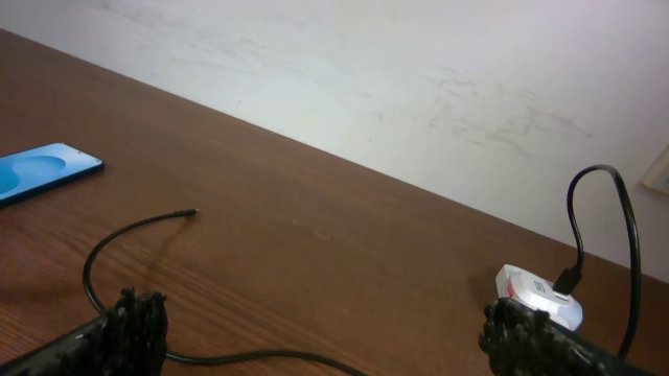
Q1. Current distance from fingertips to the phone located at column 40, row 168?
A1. About 16.8 inches

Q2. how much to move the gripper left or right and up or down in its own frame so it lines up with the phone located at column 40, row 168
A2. 12.7 inches left, 2.5 inches down

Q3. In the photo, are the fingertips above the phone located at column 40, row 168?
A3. No

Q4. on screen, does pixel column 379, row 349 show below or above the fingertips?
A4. Below

